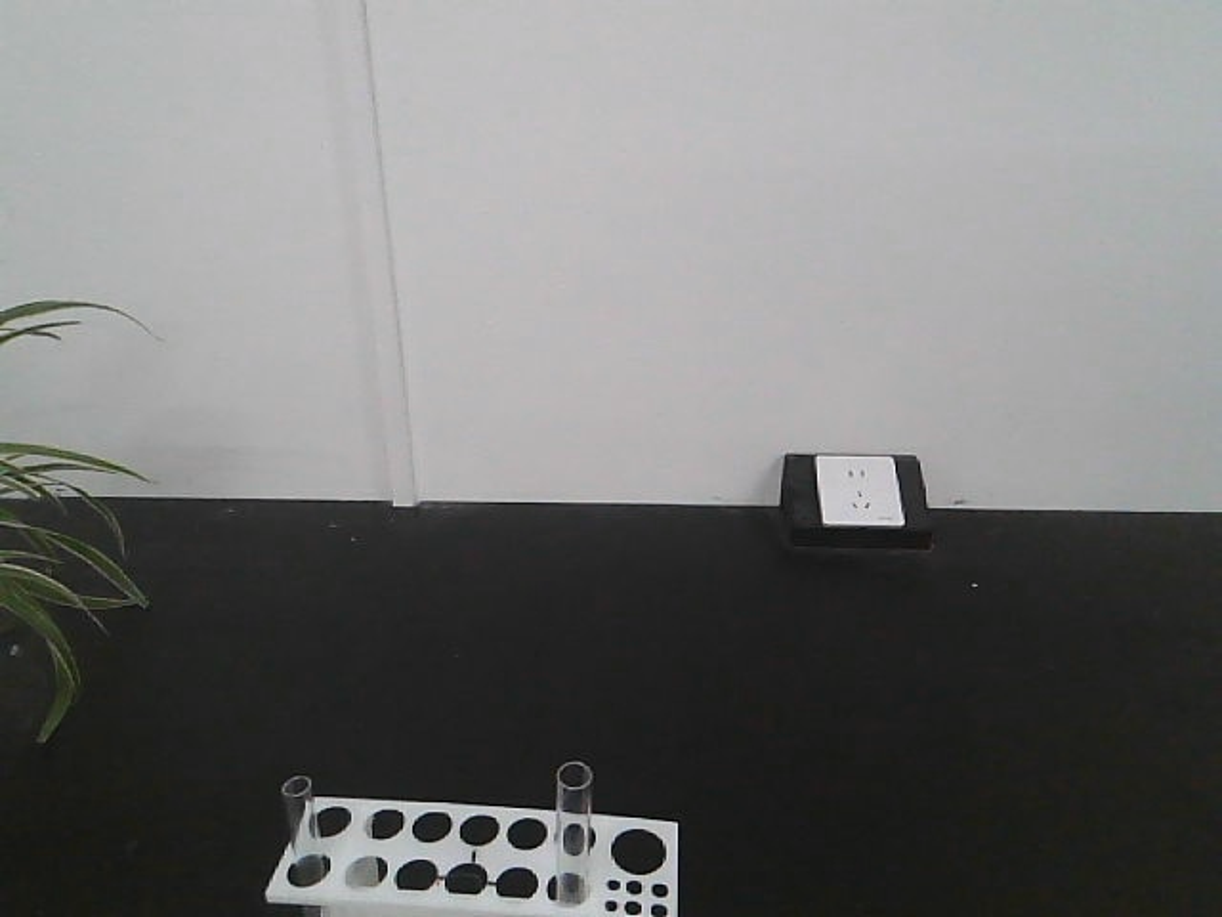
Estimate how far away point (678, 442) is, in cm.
105.7
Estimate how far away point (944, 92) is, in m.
0.900
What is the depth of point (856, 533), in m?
0.987
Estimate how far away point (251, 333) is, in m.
1.024
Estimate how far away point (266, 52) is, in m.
0.900
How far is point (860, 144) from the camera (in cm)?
91.9
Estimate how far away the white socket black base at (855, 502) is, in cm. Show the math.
Real span: about 10.4 cm
Opposite edges: (855, 455), (855, 549)
Apparent span = 549 - 455 = 94 px
Focal length: about 940 px
Distance = focal length * real span / apparent span = 940 * 10.4 / 94 = 104.0 cm
